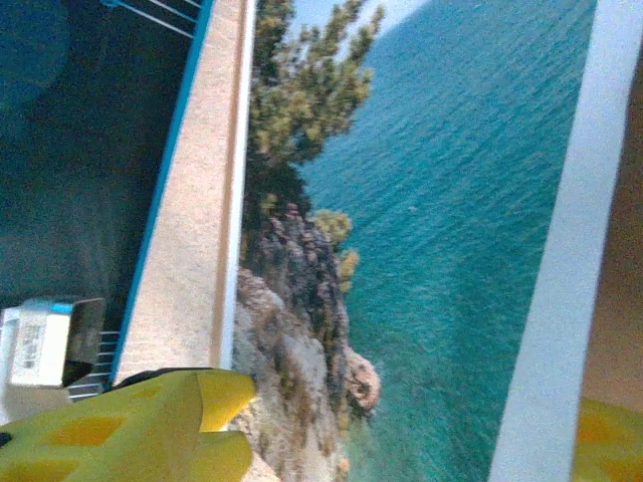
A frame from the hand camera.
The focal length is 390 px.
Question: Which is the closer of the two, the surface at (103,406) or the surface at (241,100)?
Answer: The surface at (103,406).

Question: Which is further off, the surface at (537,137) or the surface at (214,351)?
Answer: The surface at (214,351).

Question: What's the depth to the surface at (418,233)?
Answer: About 18.0cm.

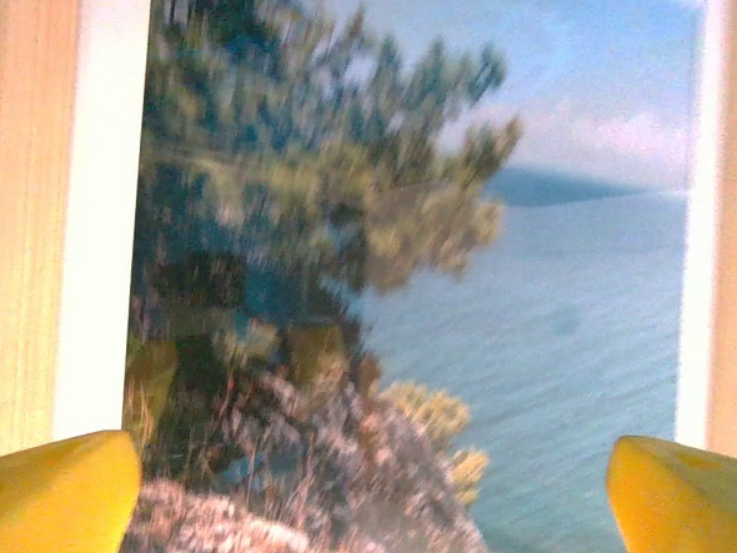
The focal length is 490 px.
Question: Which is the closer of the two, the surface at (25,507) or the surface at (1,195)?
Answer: The surface at (25,507).

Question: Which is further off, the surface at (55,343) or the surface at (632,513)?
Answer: The surface at (55,343).

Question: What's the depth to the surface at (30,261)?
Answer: About 16.5cm.

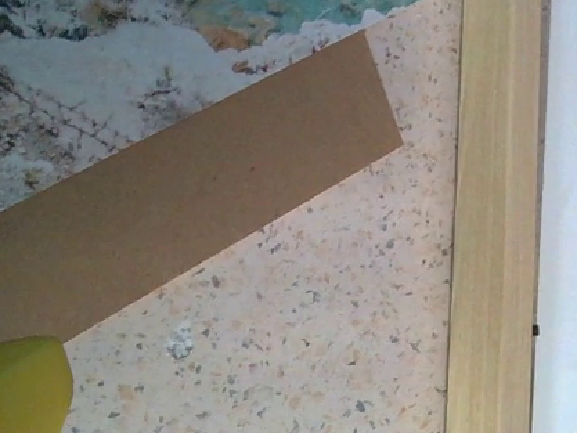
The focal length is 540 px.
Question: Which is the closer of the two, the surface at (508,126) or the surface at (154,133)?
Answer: The surface at (154,133).

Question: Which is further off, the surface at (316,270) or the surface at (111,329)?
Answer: The surface at (316,270).

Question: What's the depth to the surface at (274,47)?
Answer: About 16.7cm.

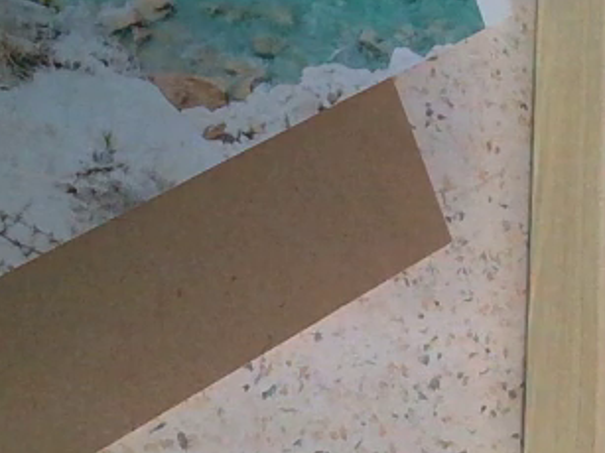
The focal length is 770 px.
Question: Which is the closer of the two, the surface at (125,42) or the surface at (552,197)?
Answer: The surface at (125,42).

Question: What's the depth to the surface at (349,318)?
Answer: About 18.1cm.

